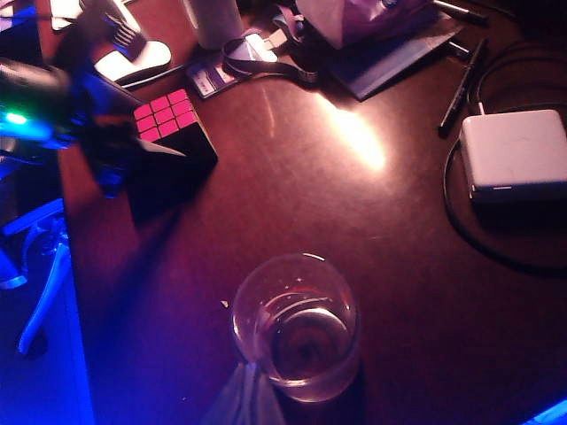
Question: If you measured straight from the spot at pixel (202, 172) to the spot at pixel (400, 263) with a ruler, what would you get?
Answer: 22.5 cm

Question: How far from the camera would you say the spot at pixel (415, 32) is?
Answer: 46.3 cm

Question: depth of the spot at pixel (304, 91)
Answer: 46.4 cm

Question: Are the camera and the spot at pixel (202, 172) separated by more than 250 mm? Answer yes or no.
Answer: Yes

